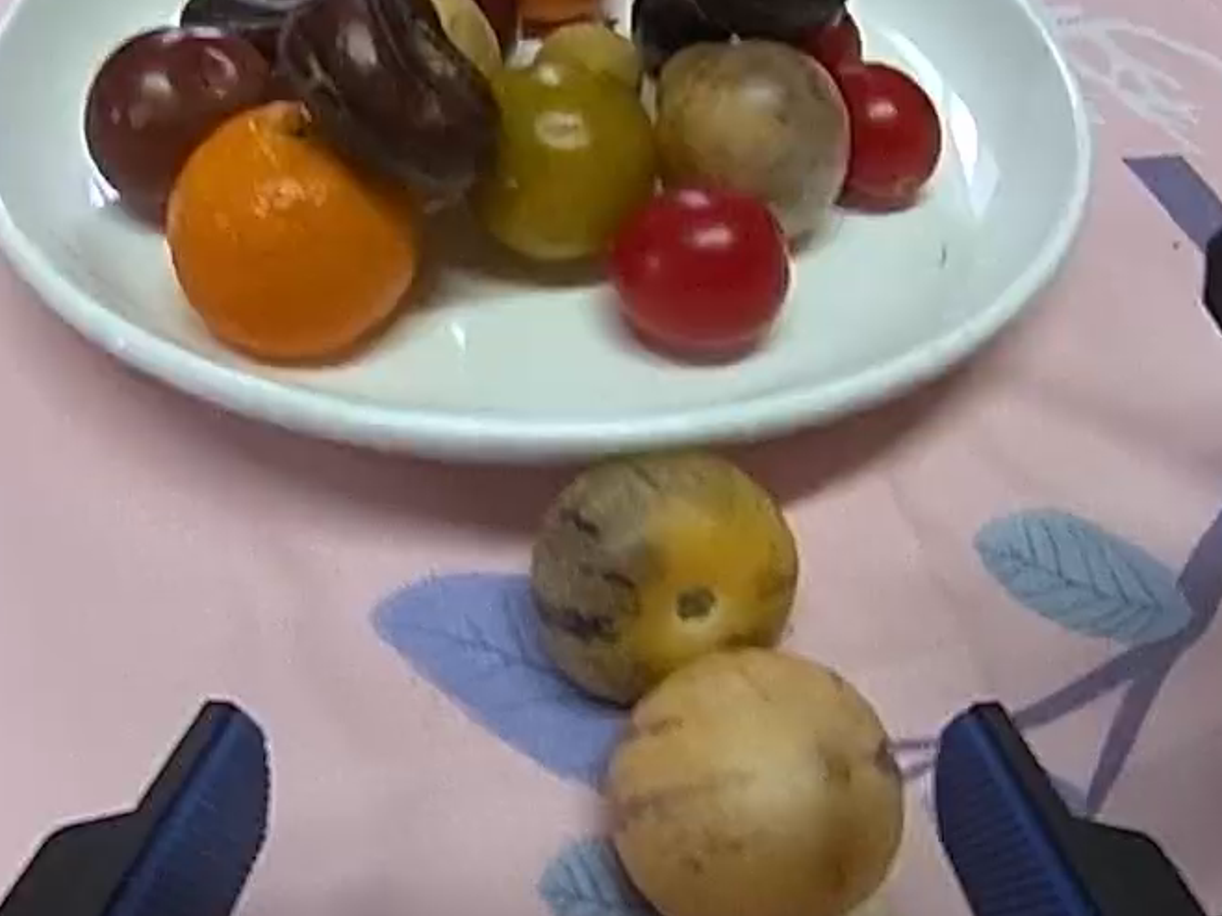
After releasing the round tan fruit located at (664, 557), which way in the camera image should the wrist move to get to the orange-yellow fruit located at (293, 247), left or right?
Left
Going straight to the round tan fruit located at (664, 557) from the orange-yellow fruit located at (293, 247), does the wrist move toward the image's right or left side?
Right
